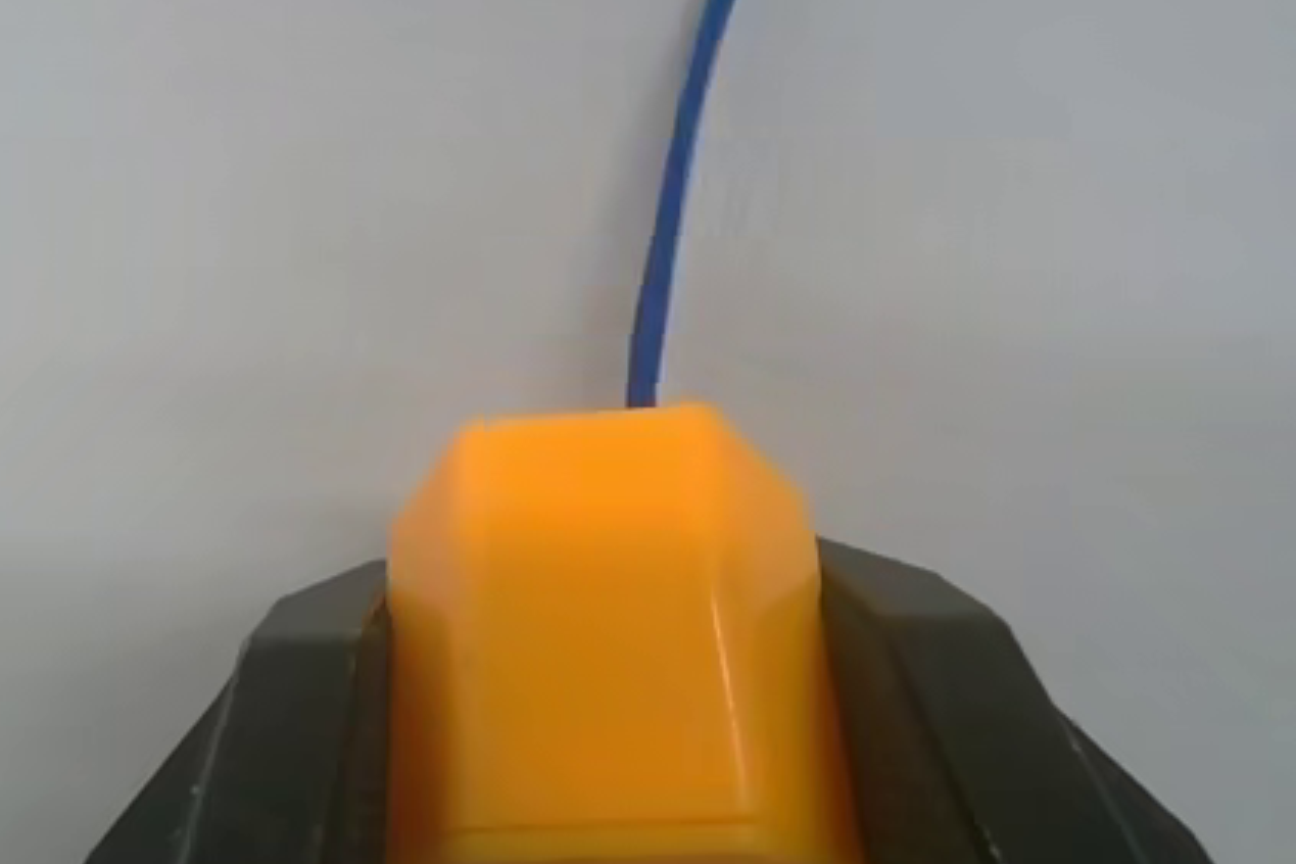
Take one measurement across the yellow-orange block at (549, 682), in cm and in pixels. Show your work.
True size ≈ 2.9 cm
Opposite edges: (394, 691), (825, 667)
Size in the image = √((825 − 394)² + (691 − 667)²) = 432 px
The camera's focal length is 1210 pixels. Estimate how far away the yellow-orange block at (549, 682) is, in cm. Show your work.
Depth = focal length × true size ÷ size in the image = 1210 × 2.9 ÷ 432 = 8.1 cm
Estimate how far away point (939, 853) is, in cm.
6.6
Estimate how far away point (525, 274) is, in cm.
11.9
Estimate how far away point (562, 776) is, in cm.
7.4
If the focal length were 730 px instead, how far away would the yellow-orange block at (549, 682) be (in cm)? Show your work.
Depth = focal length × true size ÷ size in the image = 730 × 2.9 ÷ 432 = 4.9 cm
